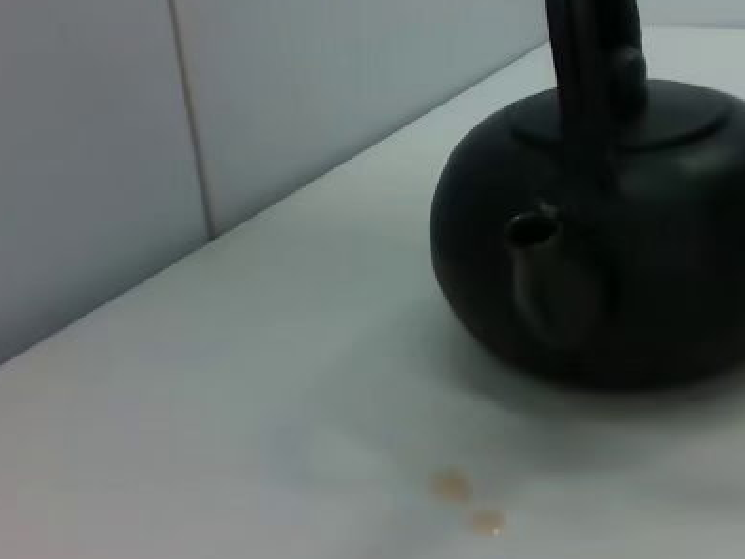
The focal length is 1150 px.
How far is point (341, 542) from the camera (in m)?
0.34
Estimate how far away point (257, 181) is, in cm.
58.8
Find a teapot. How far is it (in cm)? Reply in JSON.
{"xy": [631, 242], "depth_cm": 34.5}
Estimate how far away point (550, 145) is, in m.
0.37
